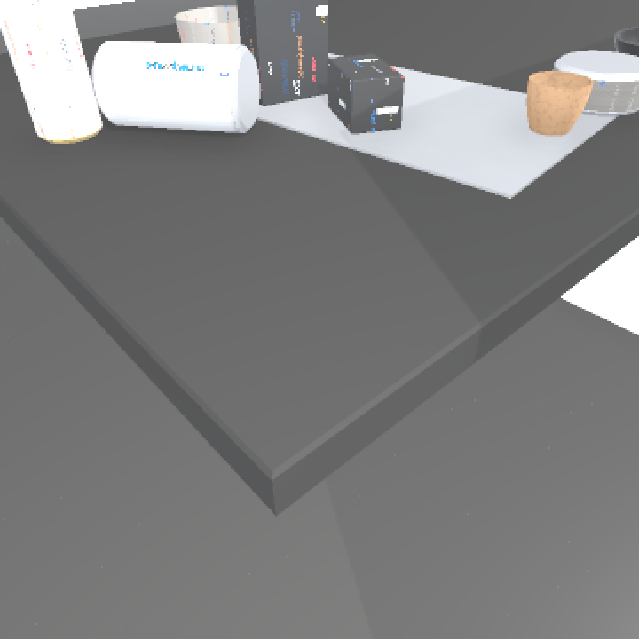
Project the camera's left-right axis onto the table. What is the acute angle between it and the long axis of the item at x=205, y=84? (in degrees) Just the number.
12
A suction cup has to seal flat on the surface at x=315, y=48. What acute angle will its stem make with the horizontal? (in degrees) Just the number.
0
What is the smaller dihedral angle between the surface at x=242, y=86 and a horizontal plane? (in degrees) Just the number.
89
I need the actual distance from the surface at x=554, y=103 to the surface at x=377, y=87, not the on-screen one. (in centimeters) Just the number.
13.8
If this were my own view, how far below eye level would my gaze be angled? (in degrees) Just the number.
39
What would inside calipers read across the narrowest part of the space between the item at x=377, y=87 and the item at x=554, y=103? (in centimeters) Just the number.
9.9
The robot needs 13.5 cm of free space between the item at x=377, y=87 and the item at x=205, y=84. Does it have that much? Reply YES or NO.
NO
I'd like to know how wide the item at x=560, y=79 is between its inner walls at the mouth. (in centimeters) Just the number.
4.6
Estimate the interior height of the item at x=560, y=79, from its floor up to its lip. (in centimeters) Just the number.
3.3
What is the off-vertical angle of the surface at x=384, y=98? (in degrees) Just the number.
0
